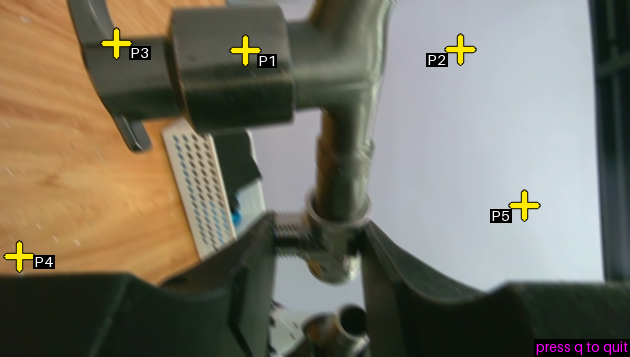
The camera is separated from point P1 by 7.9 cm.
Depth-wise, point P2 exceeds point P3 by 75.0 cm.
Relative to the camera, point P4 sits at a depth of 27.7 cm.
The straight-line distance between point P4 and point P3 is 30.5 cm.
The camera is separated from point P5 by 81.7 cm.
